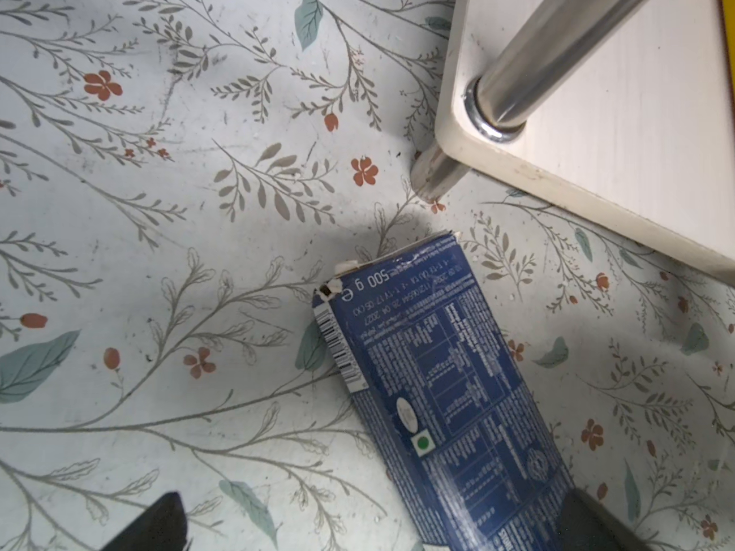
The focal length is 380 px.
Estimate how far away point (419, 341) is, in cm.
16.4
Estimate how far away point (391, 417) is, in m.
0.154
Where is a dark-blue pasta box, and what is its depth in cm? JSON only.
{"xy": [445, 396], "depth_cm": 16.3}
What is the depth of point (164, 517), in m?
0.084
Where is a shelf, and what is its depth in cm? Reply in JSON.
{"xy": [623, 121], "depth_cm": 19.4}
